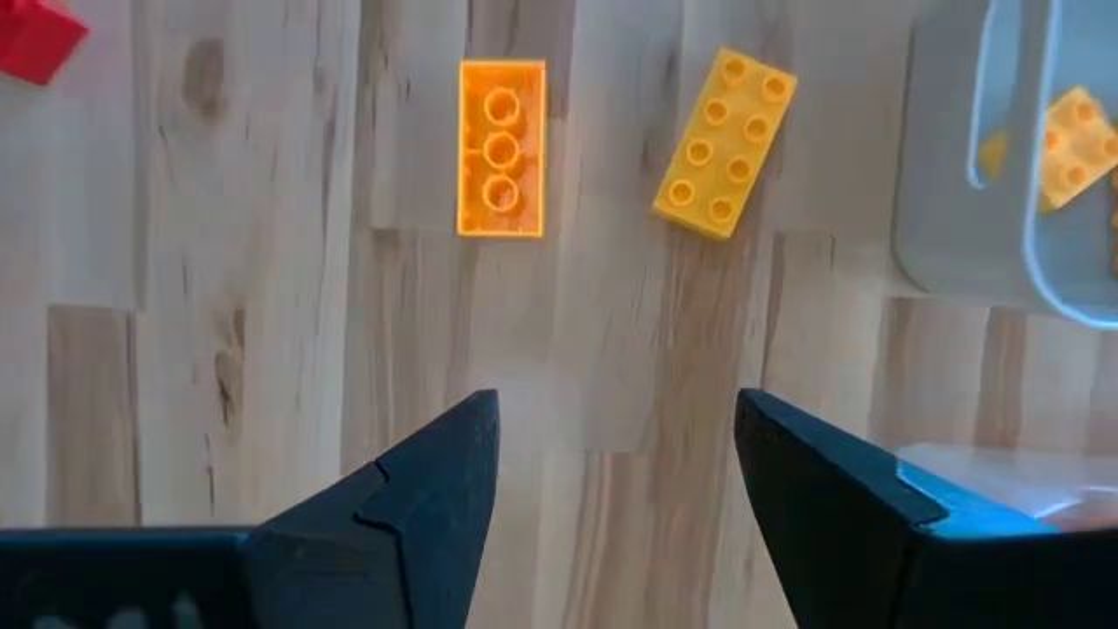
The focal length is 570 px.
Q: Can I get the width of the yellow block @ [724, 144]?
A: 0.032 metres
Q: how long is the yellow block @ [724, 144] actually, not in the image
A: 0.065 metres
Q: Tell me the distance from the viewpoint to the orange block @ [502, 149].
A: 0.214 metres
